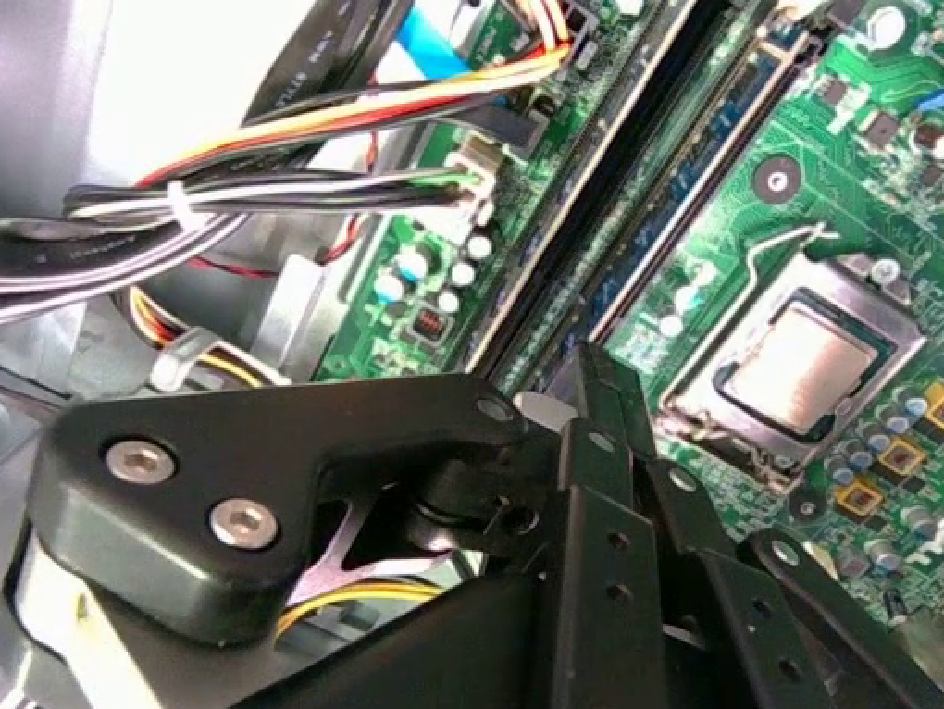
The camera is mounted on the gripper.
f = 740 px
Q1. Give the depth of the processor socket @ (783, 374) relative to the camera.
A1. Close to 20.7 centimeters.

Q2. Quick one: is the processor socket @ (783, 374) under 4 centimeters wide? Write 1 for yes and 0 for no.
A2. 0

